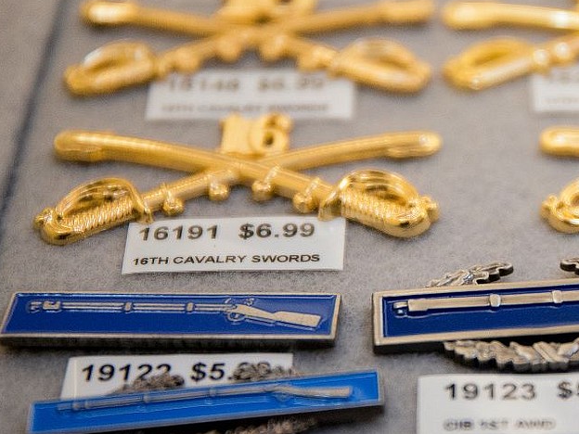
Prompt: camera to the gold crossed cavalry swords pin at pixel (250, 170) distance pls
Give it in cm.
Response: ~22.7 cm

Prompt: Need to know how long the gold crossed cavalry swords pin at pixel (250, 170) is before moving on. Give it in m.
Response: ~0.057 m

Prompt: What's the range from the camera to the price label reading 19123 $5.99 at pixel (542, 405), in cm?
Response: ~20.2 cm

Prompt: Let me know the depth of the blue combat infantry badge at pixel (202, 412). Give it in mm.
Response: ~199 mm

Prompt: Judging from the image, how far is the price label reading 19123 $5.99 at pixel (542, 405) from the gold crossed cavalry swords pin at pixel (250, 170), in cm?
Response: ~5.7 cm

